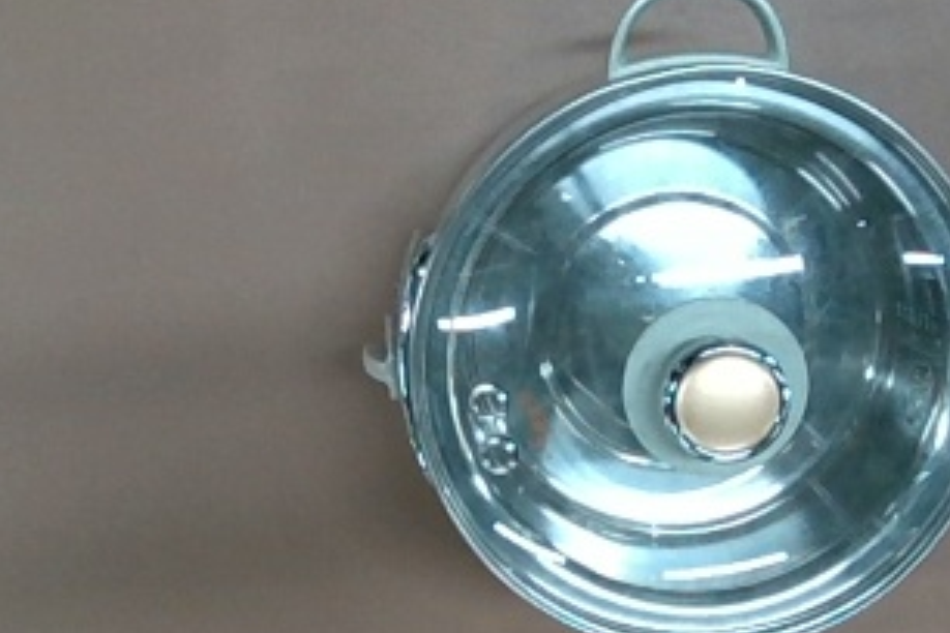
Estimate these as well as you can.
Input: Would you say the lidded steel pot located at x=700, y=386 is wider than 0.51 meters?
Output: no
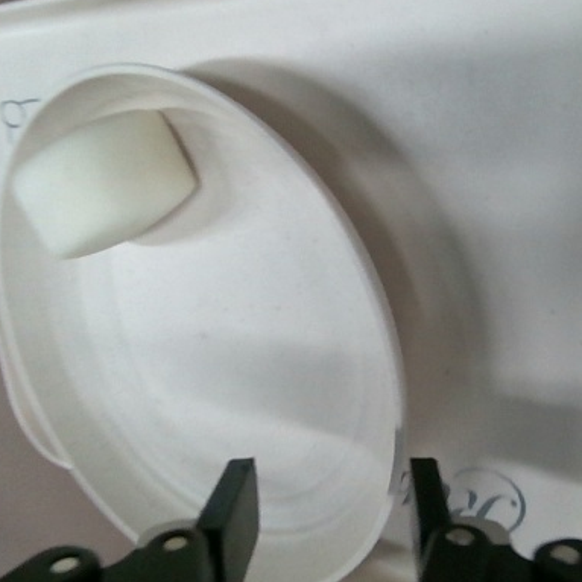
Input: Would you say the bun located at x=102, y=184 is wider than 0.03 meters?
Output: yes
